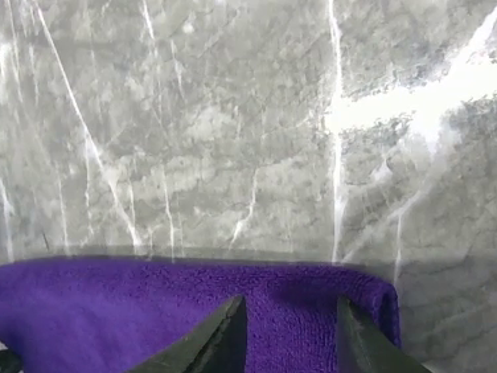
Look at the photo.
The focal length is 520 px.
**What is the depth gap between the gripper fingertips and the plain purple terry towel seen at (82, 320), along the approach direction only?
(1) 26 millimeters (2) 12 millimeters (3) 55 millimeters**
3

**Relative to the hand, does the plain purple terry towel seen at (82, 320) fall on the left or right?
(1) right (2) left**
2

